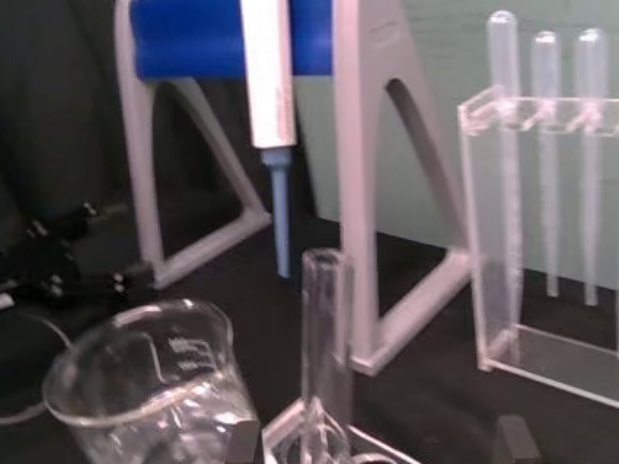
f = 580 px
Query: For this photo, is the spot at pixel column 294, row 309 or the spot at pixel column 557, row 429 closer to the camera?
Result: I'd say the spot at pixel column 557, row 429.
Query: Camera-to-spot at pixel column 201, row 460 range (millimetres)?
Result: That's 278 mm.
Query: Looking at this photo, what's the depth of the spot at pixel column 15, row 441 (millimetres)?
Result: The depth is 442 mm.
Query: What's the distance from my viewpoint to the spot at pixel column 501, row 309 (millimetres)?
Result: Maybe 390 mm.
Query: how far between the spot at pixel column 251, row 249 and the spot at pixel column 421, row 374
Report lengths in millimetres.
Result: My estimate is 293 mm.
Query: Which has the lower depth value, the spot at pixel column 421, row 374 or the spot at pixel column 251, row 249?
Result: Pretty sure it's the spot at pixel column 421, row 374.
